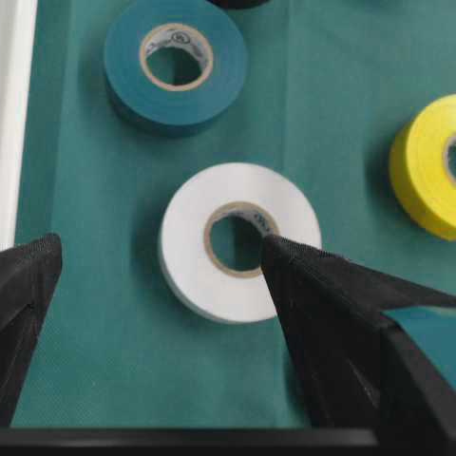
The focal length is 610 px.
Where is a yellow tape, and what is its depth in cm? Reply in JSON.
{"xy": [423, 180], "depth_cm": 29.7}
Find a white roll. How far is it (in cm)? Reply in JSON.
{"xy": [248, 190], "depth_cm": 28.6}
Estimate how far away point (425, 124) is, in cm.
30.4
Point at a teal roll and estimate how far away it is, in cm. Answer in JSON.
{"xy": [193, 26], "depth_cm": 30.7}
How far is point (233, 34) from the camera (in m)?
0.308
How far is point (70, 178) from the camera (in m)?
0.297
